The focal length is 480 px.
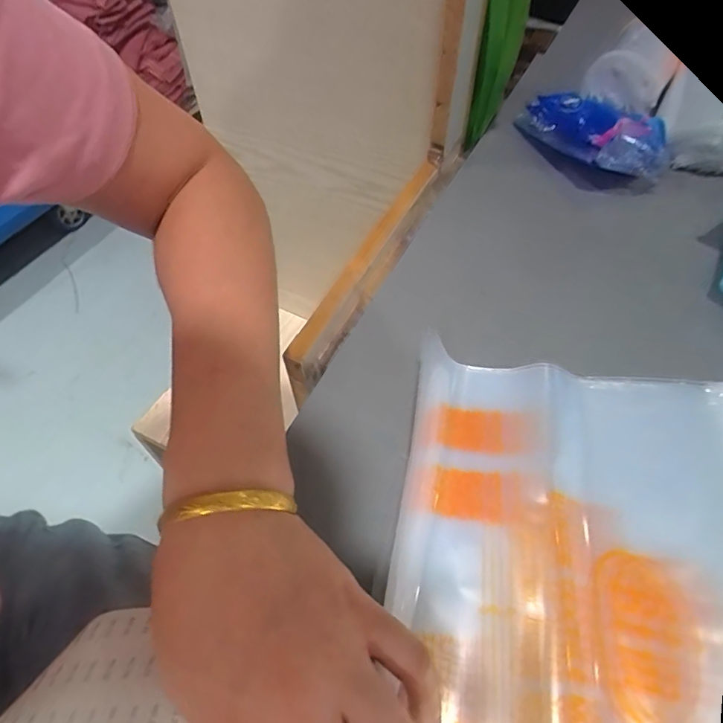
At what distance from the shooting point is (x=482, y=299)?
649 mm

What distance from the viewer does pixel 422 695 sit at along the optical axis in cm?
18.9

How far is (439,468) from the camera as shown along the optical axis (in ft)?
0.917

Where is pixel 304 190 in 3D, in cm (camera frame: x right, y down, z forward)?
(-7.6, -22.8, 64.7)

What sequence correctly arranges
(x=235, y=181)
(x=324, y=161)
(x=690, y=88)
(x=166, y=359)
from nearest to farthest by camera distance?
(x=235, y=181), (x=690, y=88), (x=324, y=161), (x=166, y=359)

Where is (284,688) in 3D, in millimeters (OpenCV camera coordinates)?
(-27, 113, 167)

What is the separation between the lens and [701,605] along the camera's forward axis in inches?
9.06

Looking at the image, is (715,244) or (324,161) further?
(324,161)

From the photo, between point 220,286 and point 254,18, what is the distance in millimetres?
411

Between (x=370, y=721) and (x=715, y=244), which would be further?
(x=715, y=244)

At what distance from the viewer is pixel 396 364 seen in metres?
0.323

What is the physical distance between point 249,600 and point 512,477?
157mm

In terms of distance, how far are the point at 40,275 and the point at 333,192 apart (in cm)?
114.8

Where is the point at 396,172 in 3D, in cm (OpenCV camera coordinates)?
(4.0, -21.7, 55.6)

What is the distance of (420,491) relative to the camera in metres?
0.274

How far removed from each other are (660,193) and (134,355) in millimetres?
1285

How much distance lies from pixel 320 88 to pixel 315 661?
1.741ft

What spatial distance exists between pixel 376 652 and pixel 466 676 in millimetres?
59

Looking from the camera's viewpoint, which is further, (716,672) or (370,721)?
(716,672)

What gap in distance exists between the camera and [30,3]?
8.29 inches

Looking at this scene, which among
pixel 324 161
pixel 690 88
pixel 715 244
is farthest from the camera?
pixel 324 161

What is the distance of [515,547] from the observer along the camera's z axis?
0.247 m

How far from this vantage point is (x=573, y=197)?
1.487 feet
